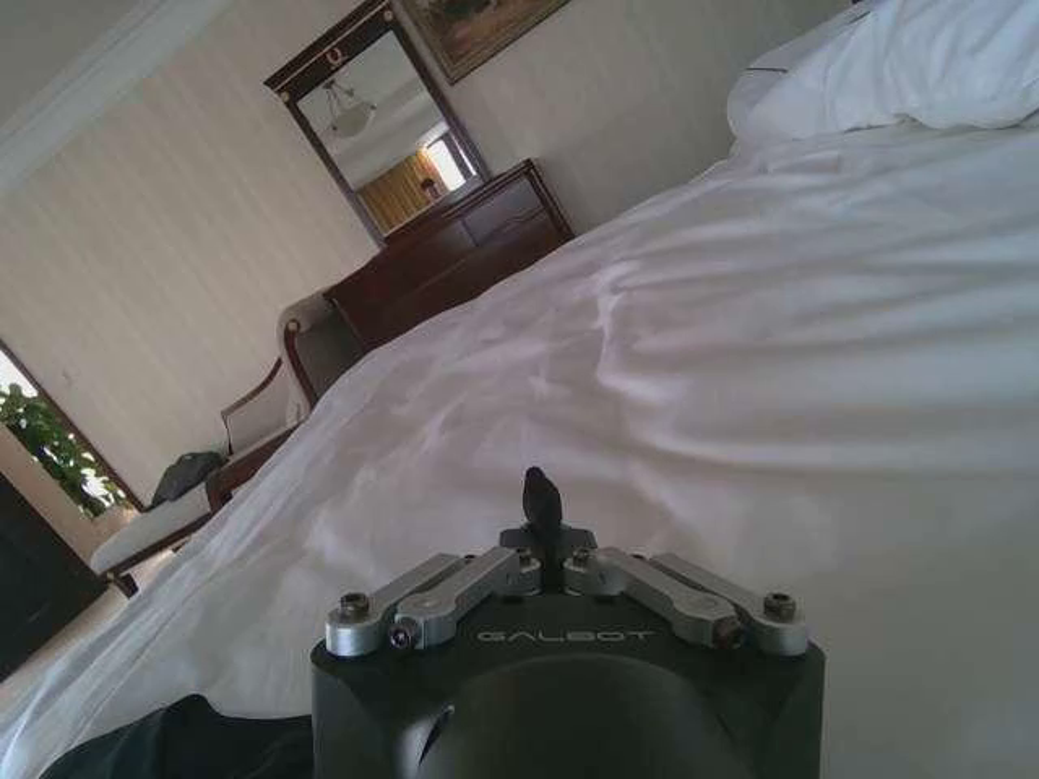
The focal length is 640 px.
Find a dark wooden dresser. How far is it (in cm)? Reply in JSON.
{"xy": [481, 239], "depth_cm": 290.7}
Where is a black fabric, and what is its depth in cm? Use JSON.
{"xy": [189, 471], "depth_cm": 343.8}
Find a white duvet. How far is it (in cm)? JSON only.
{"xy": [770, 380], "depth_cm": 34.1}
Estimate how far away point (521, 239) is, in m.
2.889
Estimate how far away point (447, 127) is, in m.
3.148
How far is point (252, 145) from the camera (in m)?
3.301
